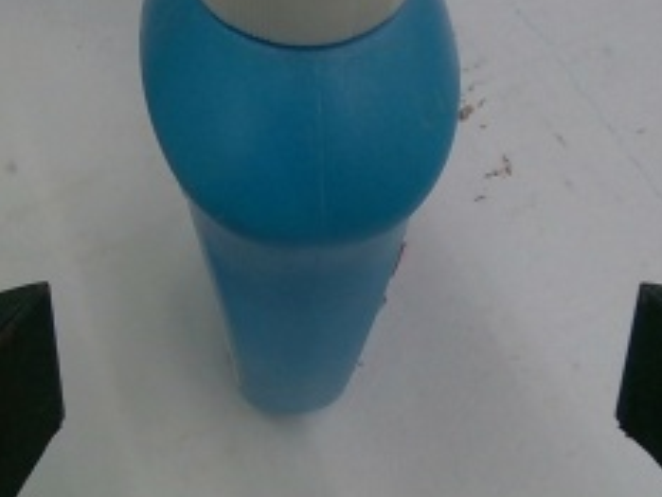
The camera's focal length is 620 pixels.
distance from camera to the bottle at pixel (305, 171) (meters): 0.09
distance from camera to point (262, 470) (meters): 0.23
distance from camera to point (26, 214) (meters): 0.26
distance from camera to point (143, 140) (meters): 0.28
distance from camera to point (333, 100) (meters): 0.09
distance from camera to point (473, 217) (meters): 0.28
